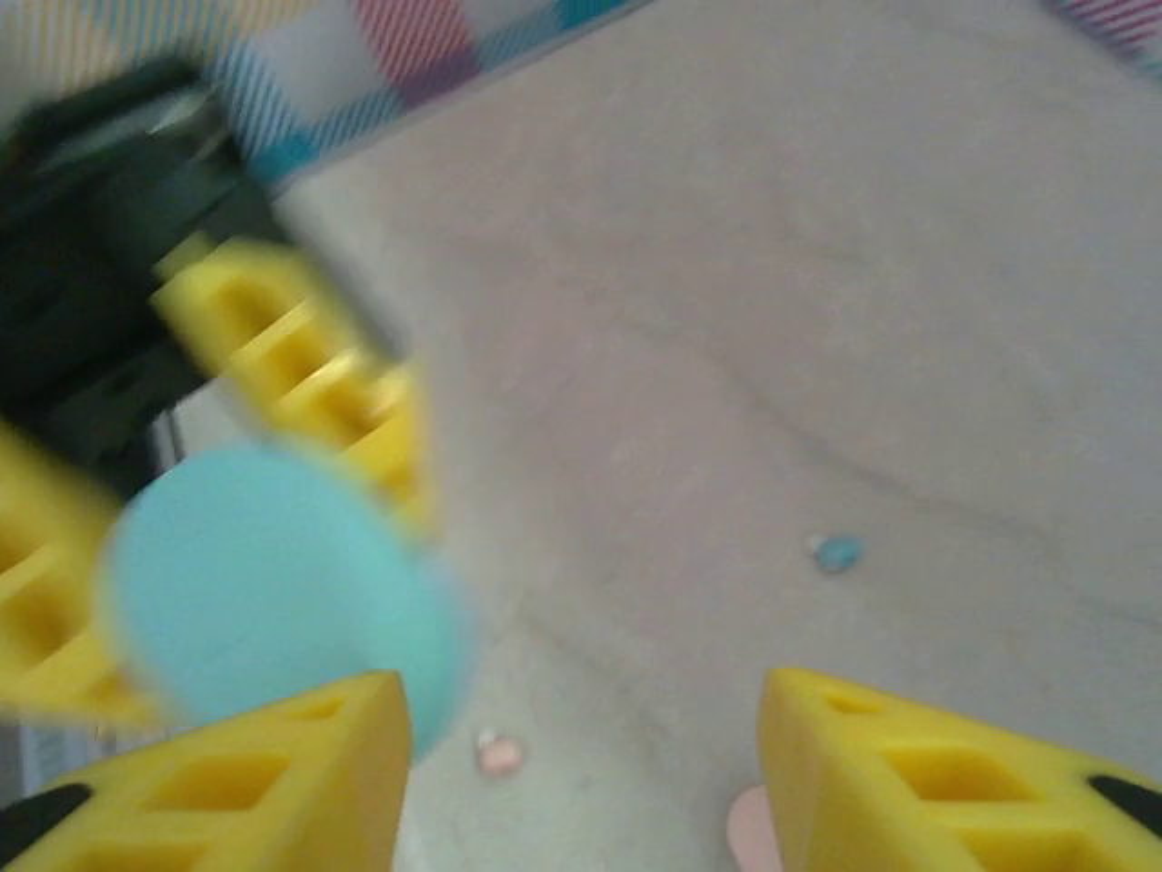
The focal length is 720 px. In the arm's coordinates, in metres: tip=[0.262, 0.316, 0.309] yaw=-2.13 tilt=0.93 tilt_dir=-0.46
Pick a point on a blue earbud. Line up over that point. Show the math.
Blue earbud: pixel (836, 551)
Where the gripper would land: (662, 773)
Offset right in the picture ~ 0.098 m
Offset up in the picture ~ 0.106 m
Picture right, in the arm's axes = (cos(yaw), sin(yaw)) = (cos(-2.13), sin(-2.13)) = (-0.531, -0.848)
Picture up, in the arm's axes = (-sin(yaw), cos(yaw)) = (0.848, -0.531)
Move = offset right * picture right + offset up * picture up = 0.098 * (-0.531, -0.848) + 0.106 * (0.848, -0.531) = (0.038, -0.139) m
Goal = tip + move = (0.262, 0.316) + (0.038, -0.139) = (0.300, 0.177) m
Distance to move = sqrt(0.038**2 + (-0.139)**2) = 0.144 m
Lined up before moving (within 0.02 m)? 0.144 >= 0.02, so no
